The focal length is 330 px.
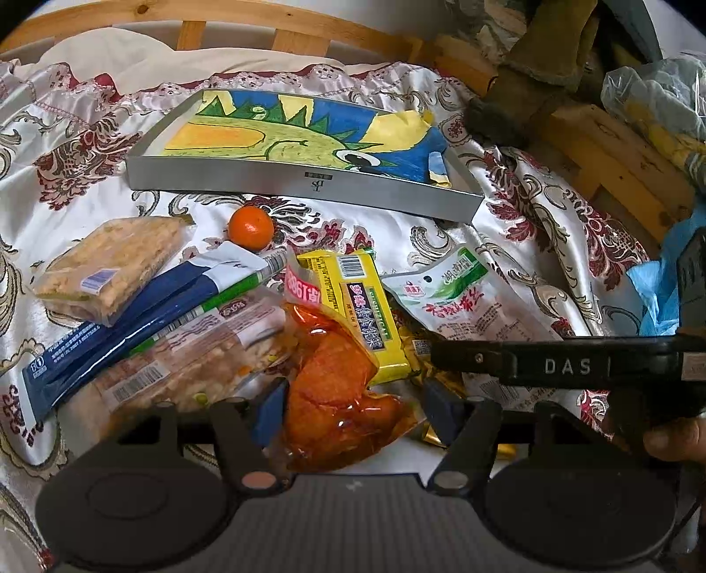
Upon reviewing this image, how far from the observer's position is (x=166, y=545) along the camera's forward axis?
3.6 centimetres

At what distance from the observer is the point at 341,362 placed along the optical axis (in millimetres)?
148

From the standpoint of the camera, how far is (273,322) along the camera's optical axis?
0.564ft

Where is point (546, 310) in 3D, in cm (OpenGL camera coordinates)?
(18.2, -0.4, -27.7)

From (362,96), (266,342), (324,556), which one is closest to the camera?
(324,556)

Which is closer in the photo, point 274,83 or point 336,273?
point 336,273

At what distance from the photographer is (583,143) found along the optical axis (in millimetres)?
410

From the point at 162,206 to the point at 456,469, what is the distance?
0.299 meters

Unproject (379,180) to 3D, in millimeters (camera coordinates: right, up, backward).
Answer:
(21, 112, -277)

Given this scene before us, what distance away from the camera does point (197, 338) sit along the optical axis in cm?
15.1

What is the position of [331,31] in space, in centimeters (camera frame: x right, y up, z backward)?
(-5.2, 57.3, -50.0)

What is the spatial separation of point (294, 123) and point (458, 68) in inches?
17.65

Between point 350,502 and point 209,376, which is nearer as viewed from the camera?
point 350,502

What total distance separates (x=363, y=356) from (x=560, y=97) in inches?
20.30

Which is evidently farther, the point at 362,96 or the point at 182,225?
the point at 362,96

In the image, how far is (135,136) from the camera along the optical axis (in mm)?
287

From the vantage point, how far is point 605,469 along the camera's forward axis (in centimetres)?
5.1

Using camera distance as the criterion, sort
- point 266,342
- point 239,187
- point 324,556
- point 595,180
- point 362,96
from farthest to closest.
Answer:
point 362,96
point 595,180
point 239,187
point 266,342
point 324,556

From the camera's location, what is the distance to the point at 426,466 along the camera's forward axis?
0.167 meters

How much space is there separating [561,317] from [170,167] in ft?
1.263

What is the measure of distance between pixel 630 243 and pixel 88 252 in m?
0.576

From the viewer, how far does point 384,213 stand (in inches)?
11.77

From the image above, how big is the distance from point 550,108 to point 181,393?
58.4 cm
